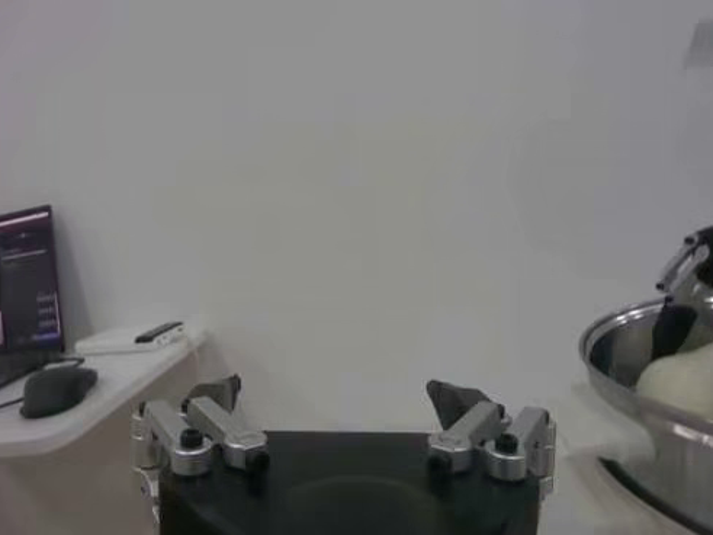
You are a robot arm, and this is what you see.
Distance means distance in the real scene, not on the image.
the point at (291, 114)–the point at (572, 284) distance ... 47.1 centimeters
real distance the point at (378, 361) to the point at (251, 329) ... 20.8 centimeters
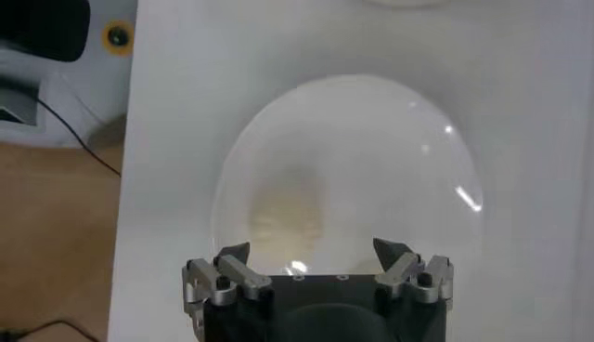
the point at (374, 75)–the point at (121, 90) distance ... 72.8 centimeters
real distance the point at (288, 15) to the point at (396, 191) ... 23.5 centimeters
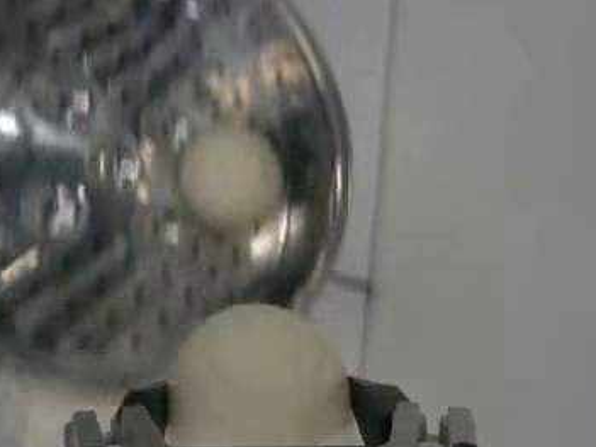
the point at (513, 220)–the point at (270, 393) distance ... 40.7 centimeters
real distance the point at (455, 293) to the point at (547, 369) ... 12.0 centimeters
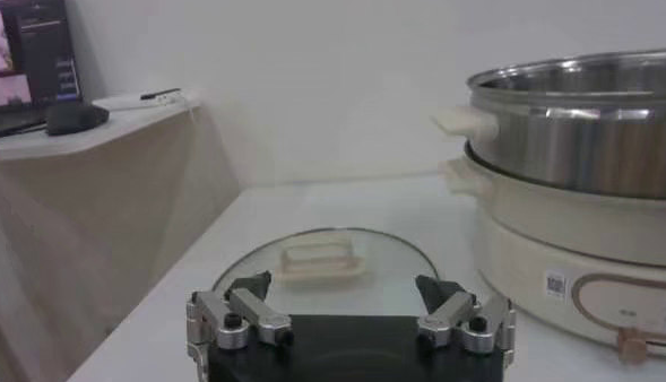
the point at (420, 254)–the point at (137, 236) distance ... 73.7 centimeters
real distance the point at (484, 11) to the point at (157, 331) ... 70.4 centimeters
